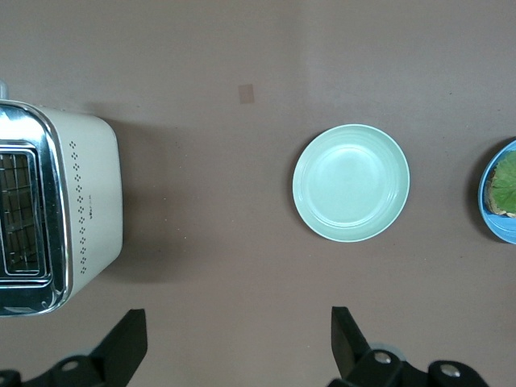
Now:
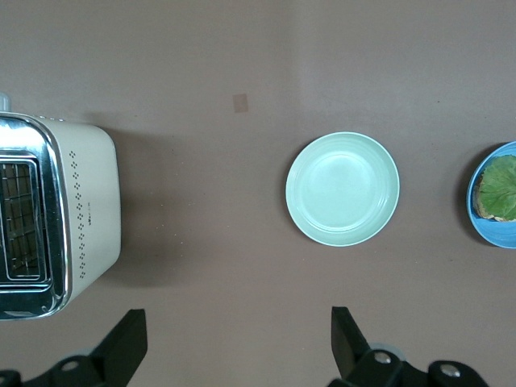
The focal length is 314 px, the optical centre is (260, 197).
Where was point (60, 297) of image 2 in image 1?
[61, 292]
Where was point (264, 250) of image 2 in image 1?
[269, 245]
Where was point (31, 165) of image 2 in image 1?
[30, 156]
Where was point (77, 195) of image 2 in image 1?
[78, 187]
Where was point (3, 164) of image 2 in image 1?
[1, 155]
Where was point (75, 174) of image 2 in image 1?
[75, 165]
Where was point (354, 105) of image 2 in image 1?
[363, 96]
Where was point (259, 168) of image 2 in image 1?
[265, 162]
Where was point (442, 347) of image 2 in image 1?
[450, 345]
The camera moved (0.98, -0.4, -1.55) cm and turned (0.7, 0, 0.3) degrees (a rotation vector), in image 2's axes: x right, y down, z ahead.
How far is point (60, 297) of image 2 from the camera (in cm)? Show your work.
Match in image 1: (61, 292)
Lens distortion: small
Corrected for the turn = (61, 292) rotated by (-0.7, 0, -0.3) degrees = (61, 297)
Parallax in x = 61 - 60 = 1 px, too small to triangulate
Depth ≈ 37.8 cm
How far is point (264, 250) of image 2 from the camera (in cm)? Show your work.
Match in image 1: (269, 245)
Lens distortion: small
Corrected for the turn = (269, 245) rotated by (-0.7, 0, -0.3) degrees = (269, 249)
Parallax in x = 269 - 264 = 5 px, too small to triangulate
Depth ≈ 57.0 cm
